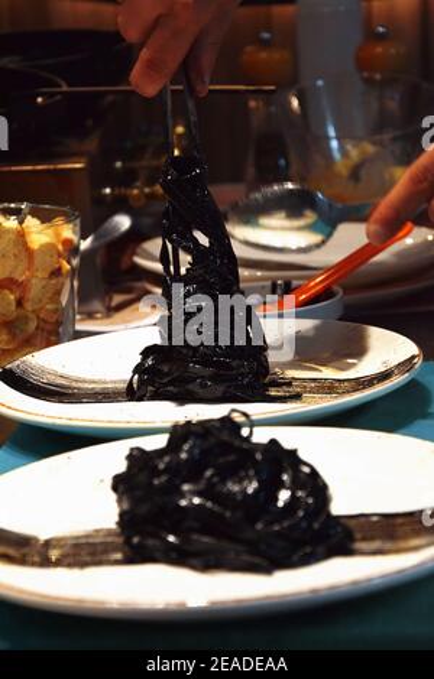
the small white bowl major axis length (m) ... 0.1
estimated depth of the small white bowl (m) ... 1.6
